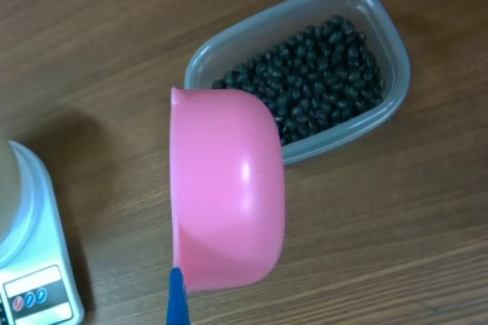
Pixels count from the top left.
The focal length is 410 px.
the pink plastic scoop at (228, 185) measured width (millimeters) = 32
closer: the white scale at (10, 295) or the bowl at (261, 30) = bowl
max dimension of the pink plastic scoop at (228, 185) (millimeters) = 59
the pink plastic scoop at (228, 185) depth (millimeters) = 112
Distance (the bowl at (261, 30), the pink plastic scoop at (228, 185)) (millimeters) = 262
